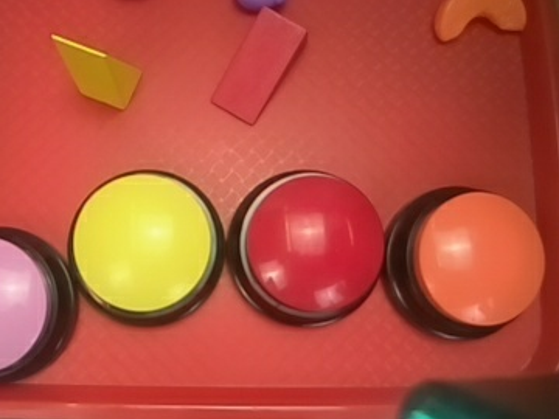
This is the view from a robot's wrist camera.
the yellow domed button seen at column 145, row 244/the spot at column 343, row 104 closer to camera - The yellow domed button seen at column 145, row 244.
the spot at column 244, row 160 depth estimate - 30 cm.
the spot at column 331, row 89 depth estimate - 32 cm.
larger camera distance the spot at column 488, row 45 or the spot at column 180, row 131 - The spot at column 488, row 45.
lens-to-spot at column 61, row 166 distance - 29 cm.
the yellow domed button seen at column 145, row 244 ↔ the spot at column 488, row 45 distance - 25 cm.
